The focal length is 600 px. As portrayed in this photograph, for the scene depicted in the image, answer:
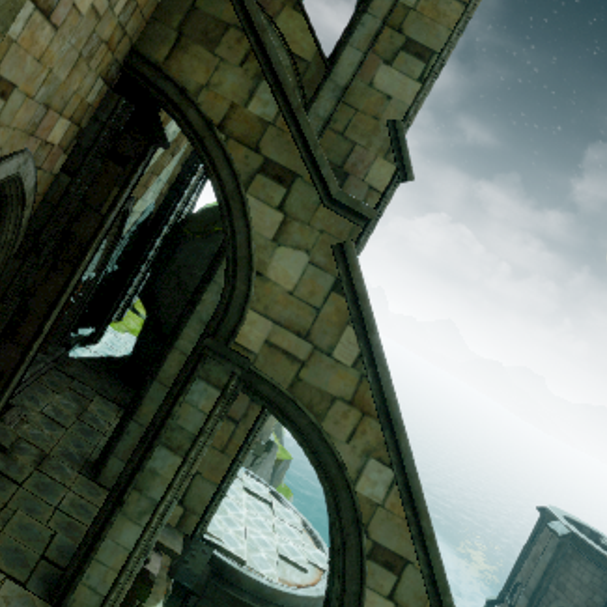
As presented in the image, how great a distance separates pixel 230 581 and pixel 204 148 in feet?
32.4

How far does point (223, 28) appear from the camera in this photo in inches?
340

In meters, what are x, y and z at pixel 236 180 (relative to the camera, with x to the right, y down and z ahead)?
(-1.03, -1.90, 8.91)

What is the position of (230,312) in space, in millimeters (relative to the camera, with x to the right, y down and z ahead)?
(-1128, 99, 9209)

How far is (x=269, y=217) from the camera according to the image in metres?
9.10

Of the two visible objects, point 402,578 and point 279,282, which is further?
point 402,578

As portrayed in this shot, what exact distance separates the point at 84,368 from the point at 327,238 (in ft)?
41.1

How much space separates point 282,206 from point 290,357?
2.29 meters

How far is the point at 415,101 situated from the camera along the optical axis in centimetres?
1323

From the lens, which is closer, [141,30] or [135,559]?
[141,30]

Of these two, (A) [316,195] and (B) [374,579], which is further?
(B) [374,579]

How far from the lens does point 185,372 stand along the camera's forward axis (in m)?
9.31

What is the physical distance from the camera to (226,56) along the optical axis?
8702mm

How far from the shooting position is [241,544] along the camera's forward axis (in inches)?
602

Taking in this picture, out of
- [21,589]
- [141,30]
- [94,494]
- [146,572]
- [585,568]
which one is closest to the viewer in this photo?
[141,30]

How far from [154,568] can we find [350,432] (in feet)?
18.5

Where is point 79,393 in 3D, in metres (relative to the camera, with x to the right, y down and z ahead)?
(-6.38, 2.46, 17.11)

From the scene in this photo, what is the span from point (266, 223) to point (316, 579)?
35.2 ft

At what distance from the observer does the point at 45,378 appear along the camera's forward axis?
16618mm

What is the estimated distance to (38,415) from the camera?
1451cm

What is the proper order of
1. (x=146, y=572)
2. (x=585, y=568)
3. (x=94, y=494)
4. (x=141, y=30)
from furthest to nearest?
(x=585, y=568), (x=94, y=494), (x=146, y=572), (x=141, y=30)

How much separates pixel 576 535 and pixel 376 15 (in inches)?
1124

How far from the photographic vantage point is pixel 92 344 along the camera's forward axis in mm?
21497
